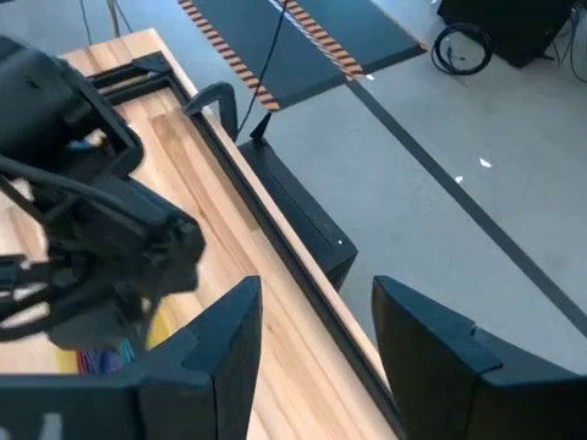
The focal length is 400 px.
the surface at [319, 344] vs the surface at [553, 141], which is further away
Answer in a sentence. The surface at [553, 141] is the farther one.
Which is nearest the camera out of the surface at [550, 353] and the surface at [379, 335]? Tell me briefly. The surface at [379, 335], it seems.
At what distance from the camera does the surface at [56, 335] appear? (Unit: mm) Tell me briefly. Depth: 308mm.
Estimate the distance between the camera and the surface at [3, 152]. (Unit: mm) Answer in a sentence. It's about 216mm away.
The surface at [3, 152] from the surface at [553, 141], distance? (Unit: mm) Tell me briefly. ~2393mm
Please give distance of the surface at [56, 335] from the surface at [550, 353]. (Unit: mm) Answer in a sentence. They're about 1683mm apart.
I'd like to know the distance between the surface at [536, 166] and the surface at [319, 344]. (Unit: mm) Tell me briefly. Approximately 1866mm.
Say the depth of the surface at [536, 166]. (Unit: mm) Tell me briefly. About 1950mm.
